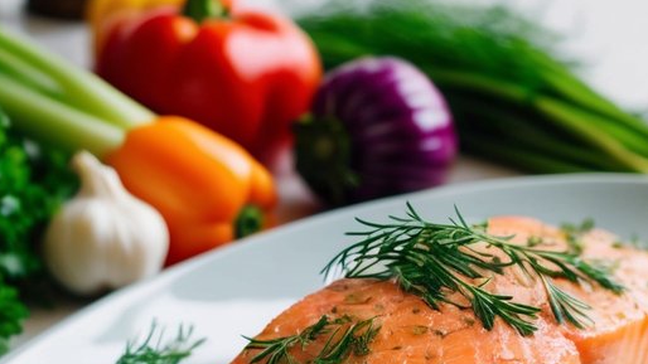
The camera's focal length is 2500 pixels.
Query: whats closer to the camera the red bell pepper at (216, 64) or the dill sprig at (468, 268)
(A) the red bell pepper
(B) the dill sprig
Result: (B) the dill sprig
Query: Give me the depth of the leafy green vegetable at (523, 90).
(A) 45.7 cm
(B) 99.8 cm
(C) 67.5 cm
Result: (B) 99.8 cm
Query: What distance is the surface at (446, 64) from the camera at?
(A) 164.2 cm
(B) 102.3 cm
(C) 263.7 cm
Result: (B) 102.3 cm
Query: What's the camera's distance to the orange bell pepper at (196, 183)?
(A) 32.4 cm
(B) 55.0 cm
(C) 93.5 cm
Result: (C) 93.5 cm
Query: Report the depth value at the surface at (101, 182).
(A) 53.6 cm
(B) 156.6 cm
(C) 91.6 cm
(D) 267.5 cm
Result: (C) 91.6 cm
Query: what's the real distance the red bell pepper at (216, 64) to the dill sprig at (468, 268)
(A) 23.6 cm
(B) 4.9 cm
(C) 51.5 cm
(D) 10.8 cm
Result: (A) 23.6 cm
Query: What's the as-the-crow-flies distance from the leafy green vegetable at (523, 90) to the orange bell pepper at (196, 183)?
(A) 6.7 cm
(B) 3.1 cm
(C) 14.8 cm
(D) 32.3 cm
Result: (C) 14.8 cm
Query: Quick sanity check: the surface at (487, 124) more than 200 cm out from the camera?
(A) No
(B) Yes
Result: (A) No
